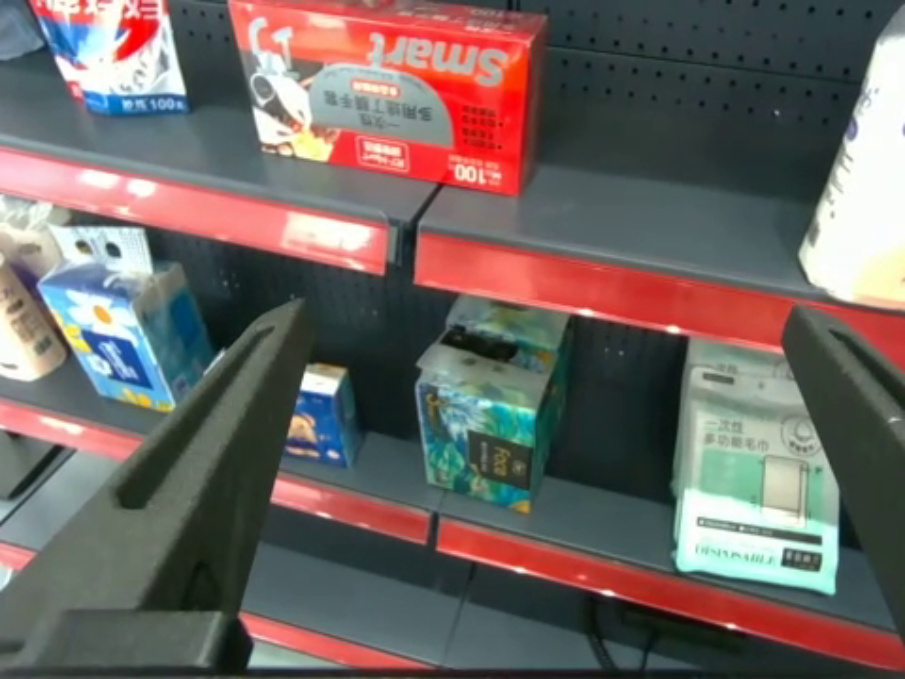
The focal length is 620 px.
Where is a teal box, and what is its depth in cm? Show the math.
Location: (125, 314)
Edges: (77, 357), (192, 300)
Apparent span = sqrt((192 - 77)^2 + (357 - 300)^2) = 128 px
Actual span ≈ 14.9 cm
Depth = focal length * actual span / apparent span = 620 * 14.9 / 128 = 72.2 cm
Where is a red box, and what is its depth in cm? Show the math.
Location: (394, 82)
Edges: (245, 73), (536, 106)
Apparent span = sqrt((536 - 245)^2 + (106 - 73)^2) = 293 px
Actual span ≈ 22.9 cm
Depth = focal length * actual span / apparent span = 620 * 22.9 / 293 = 48.5 cm
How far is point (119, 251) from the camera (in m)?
0.681
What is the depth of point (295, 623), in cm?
91.6
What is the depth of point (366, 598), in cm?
94.4
